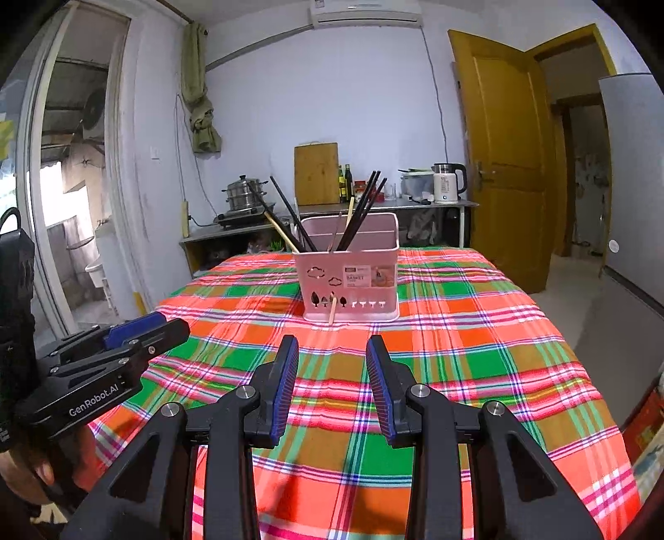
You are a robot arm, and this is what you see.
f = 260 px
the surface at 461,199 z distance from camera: 1.37 meters
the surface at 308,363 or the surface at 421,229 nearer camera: The surface at 308,363
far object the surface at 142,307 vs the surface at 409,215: The surface at 409,215
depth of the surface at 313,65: 1.40 meters
